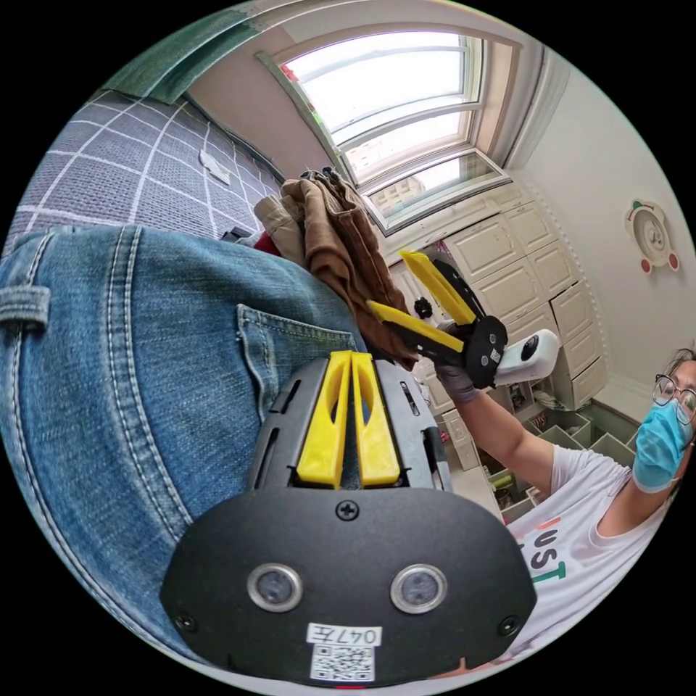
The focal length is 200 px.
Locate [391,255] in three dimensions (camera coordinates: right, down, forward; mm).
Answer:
(563, -1379, 2626)

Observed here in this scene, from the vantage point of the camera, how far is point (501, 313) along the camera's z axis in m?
2.29

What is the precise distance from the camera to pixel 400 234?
2.56 meters

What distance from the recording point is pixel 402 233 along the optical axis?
2.55m

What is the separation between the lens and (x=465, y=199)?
224.5 cm

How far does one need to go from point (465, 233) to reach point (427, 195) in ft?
2.92

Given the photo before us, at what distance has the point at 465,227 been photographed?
2.32 meters

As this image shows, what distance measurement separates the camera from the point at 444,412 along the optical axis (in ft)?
8.49

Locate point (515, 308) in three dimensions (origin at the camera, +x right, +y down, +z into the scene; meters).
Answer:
(2.273, -0.633, 2.224)

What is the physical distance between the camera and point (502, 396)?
3.11 meters

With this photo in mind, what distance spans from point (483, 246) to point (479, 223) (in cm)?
37.5

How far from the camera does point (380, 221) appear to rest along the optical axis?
8.073ft

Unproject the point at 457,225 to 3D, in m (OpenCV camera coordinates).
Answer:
(1.526, -1.842, 2.329)

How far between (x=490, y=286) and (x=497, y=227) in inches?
38.45

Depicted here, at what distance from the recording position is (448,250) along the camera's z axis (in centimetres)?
241.6
